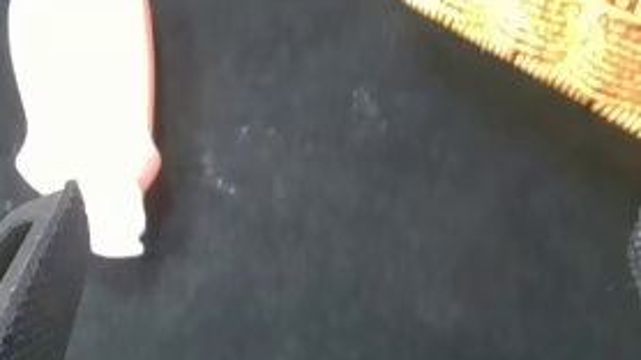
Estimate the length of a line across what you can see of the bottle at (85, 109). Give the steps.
Physical size ≈ 4.8 cm
Edges: (25, 113), (152, 105)
Size in the image = √((152 - 25)² + (113 - 105)²) = 127 px
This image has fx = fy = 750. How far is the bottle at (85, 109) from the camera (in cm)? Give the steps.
Depth = focal length × physical size / size in the image = 750 × 4.8 / 127 = 28.3 cm
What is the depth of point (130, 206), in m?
0.260
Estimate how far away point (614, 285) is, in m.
0.244
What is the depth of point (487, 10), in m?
0.261
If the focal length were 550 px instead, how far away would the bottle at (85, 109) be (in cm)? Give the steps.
Depth = focal length × physical size / size in the image = 550 × 4.8 / 127 = 20.8 cm
